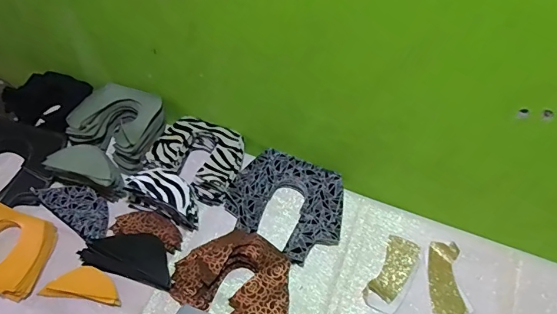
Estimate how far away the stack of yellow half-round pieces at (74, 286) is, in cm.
63.8
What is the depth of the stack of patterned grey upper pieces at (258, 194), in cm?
72.8
